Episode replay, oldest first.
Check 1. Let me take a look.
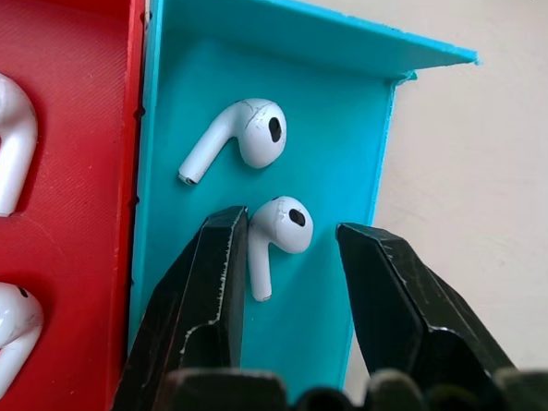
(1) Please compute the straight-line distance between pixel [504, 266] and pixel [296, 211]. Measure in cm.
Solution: Straight line: 9.7 centimetres.
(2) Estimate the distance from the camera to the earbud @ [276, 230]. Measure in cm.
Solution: The depth is 9.7 centimetres.
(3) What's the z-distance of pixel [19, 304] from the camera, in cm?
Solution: Estimated at 8.6 centimetres.
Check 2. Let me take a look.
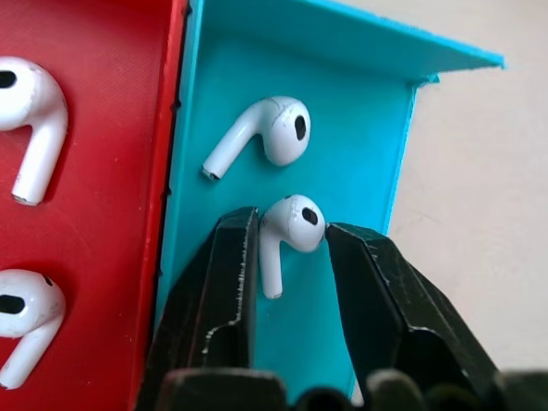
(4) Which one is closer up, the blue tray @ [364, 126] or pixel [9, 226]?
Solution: Pixel [9, 226] is nearer.
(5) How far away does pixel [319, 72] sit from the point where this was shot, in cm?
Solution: Roughly 10.5 centimetres.
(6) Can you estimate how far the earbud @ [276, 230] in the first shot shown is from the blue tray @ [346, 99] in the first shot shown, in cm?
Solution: About 4.6 centimetres, straight-line.
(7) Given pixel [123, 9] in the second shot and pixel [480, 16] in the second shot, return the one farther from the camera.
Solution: Pixel [480, 16] in the second shot is the more distant one.
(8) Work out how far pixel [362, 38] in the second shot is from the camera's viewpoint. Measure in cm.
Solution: Somewhere near 8.1 centimetres.
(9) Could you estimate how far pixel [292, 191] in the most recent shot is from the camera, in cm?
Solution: Looks like 11.0 centimetres.
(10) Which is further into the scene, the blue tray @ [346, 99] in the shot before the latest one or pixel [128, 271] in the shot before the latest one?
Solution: The more distant is the blue tray @ [346, 99] in the shot before the latest one.
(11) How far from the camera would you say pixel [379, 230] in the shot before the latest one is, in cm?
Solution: The depth is 9.7 centimetres.
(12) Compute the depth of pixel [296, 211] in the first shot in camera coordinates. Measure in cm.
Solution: Around 10.0 centimetres.
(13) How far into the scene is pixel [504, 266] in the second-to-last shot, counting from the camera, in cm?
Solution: Depth: 14.3 centimetres.
